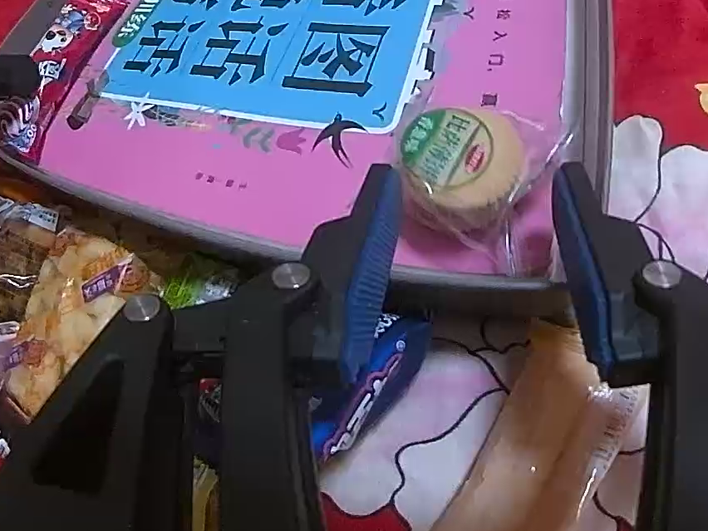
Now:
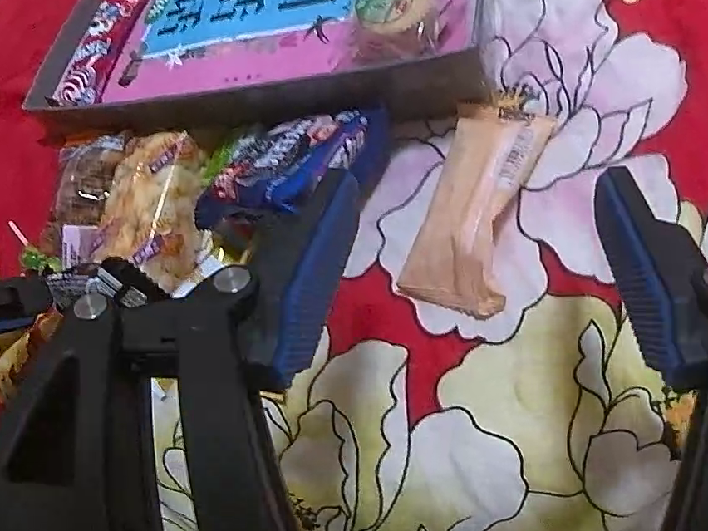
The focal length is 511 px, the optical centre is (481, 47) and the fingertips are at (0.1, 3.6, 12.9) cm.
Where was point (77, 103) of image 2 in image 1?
[13, 142]
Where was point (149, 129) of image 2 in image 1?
[90, 218]
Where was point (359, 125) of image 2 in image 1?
[394, 353]
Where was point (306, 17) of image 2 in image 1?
[319, 111]
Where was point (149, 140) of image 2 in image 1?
[87, 243]
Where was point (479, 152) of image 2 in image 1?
[564, 411]
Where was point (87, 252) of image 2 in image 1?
[1, 368]
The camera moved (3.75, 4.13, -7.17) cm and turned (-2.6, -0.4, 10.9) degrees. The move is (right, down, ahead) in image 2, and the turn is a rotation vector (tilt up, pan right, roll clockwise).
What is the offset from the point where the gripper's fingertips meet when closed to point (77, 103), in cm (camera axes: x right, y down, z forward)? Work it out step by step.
Same point in image 1: (13, 142)
Lens distortion: too large to triangulate
Depth by eye ≈ 23.6 cm
Right of the camera ≈ -24.4 cm
Down from the camera ≈ 3.4 cm
Offset = (right, down, depth) − fingertips = (-24.4, 3.4, 23.6) − (0.1, 3.6, 12.9) = (-24.5, -0.2, 10.7) cm
Between the fingers? no
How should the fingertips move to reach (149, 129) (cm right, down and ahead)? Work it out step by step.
Same point in image 1: (90, 218)
Lens distortion: too large to triangulate
Depth by eye ≈ 21.5 cm
Right of the camera ≈ -16.7 cm
Down from the camera ≈ 4.1 cm
Offset = (right, down, depth) − fingertips = (-16.7, 4.1, 21.5) − (0.1, 3.6, 12.9) = (-16.8, 0.5, 8.6) cm
Between the fingers? no
